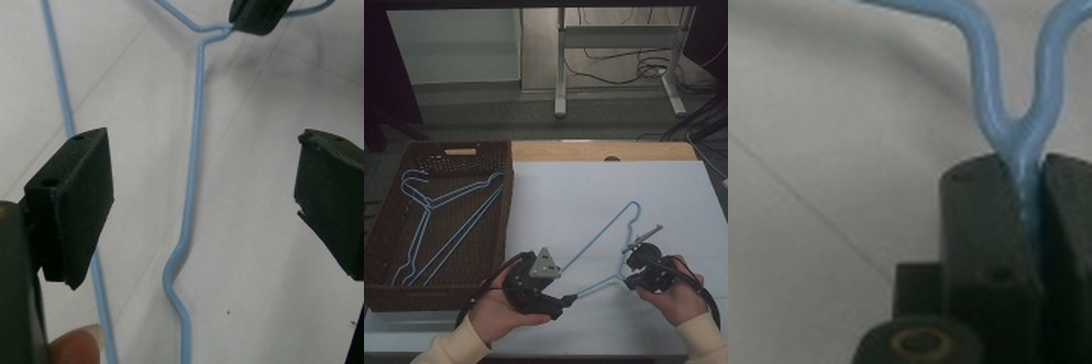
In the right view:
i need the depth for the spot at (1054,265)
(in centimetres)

Somewhere near 8.3 centimetres.

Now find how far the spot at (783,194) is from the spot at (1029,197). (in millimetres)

Around 56 millimetres, point to point.

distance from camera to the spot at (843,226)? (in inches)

About 5.3 inches.

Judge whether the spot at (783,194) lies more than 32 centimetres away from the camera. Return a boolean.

False

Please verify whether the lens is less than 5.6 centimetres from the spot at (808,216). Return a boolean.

False

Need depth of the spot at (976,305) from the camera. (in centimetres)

Its depth is about 7.4 centimetres.

